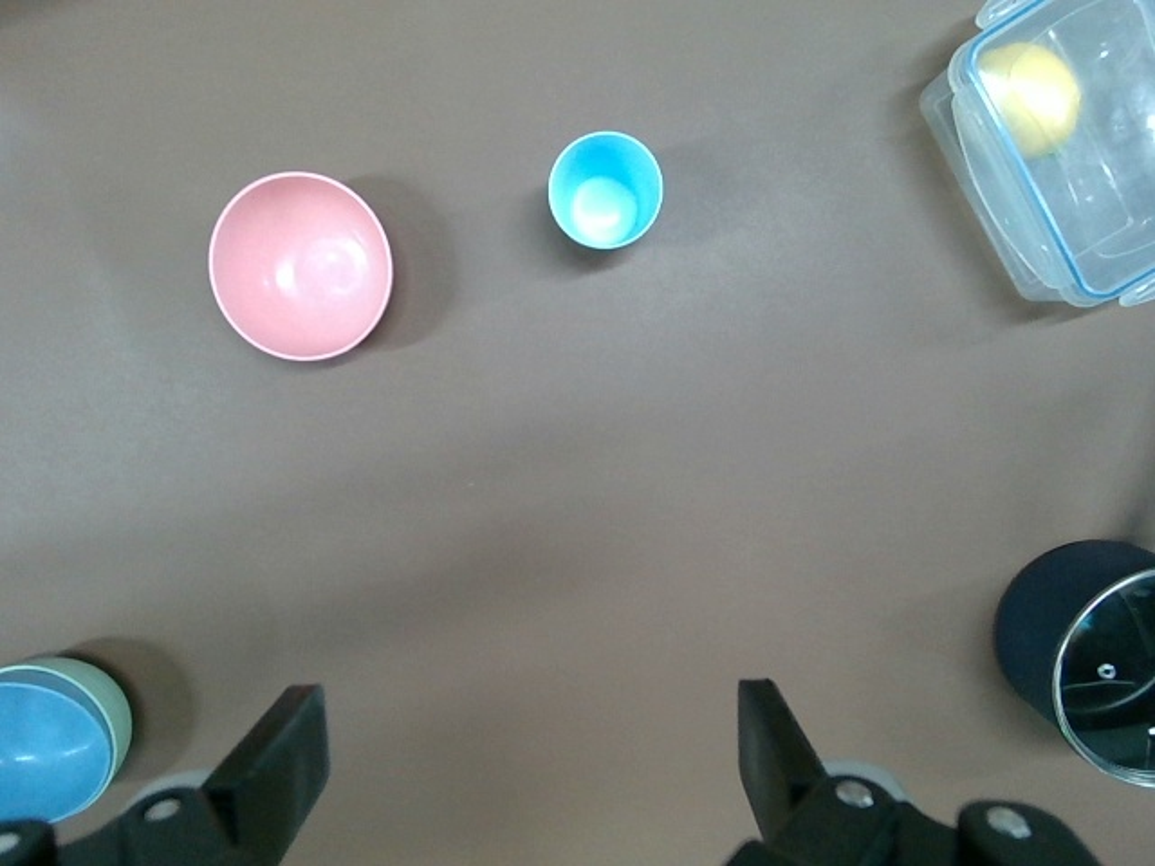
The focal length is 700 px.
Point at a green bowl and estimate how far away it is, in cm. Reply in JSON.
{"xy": [103, 709], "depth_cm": 55.5}
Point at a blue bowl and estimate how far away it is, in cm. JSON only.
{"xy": [35, 758], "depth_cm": 58.0}
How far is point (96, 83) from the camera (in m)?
0.54
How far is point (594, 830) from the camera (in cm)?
62.8
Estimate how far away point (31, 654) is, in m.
0.61
